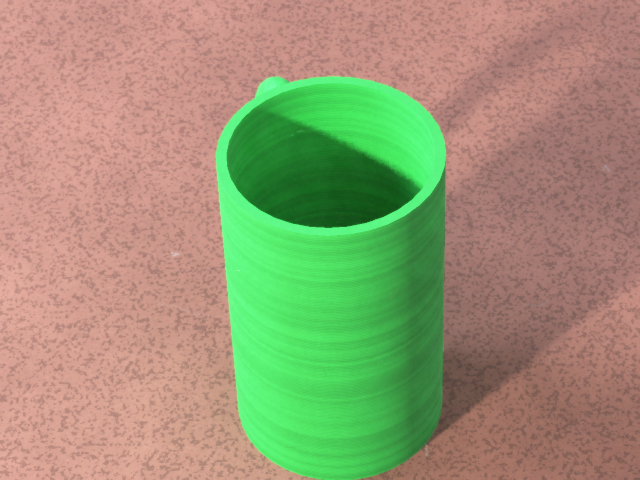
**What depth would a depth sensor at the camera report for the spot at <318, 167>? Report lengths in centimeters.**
66.2 cm

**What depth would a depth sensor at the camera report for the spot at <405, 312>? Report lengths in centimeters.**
62.8 cm

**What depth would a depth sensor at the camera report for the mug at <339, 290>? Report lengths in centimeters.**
61.1 cm

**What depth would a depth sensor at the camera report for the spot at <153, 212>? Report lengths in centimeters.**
75.7 cm

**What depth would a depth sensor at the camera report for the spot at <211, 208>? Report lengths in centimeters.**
75.7 cm

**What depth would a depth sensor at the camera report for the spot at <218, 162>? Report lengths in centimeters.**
61.6 cm

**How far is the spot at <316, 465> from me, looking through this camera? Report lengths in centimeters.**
66.9 cm

